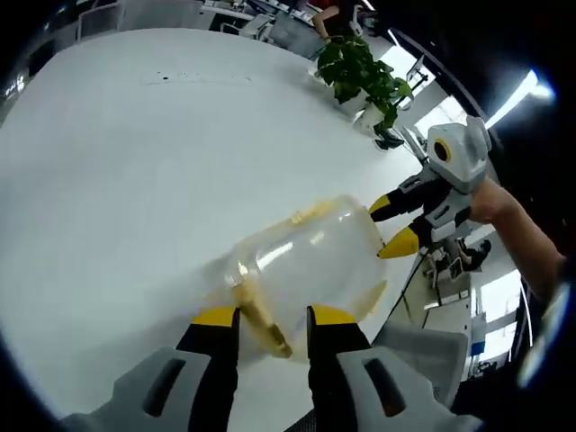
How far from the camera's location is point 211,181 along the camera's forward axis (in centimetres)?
21.7

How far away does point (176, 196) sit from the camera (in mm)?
187

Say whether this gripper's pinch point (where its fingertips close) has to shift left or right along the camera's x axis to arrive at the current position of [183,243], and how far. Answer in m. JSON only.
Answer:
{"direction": "left", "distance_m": 0.096}

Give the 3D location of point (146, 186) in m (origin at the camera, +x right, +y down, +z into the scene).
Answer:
(-0.150, -0.034, 0.170)

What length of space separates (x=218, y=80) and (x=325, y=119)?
12.13 inches

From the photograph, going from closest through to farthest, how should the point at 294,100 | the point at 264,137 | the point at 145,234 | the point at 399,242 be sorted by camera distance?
the point at 145,234, the point at 399,242, the point at 264,137, the point at 294,100

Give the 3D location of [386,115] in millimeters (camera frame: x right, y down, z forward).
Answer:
(364, -355, 519)

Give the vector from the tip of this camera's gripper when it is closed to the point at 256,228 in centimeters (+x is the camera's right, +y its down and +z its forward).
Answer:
(-2.7, -3.8, 9.9)

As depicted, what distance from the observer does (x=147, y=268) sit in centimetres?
14.2

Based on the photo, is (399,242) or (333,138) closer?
(399,242)

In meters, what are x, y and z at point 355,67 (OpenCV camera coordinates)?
(0.228, -0.463, 0.415)

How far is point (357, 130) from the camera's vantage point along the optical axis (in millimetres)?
599

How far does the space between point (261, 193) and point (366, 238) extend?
0.15 metres

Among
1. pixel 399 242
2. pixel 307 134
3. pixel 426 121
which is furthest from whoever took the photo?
pixel 426 121

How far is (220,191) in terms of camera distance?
0.22 meters

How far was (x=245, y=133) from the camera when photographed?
11.21 inches

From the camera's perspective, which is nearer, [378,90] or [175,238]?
[175,238]

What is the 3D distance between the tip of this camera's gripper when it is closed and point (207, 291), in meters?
0.08

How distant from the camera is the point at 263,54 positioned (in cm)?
55.8

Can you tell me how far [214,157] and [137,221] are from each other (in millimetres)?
130

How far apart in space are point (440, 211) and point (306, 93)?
544 mm

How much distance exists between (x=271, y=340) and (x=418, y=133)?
6089mm

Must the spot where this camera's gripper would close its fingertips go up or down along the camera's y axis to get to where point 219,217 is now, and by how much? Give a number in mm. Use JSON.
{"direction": "up", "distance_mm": 51}

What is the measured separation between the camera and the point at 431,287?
2285mm

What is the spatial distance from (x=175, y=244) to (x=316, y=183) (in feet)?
0.79

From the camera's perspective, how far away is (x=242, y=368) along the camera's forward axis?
0.14m

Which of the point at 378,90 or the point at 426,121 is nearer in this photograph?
the point at 378,90
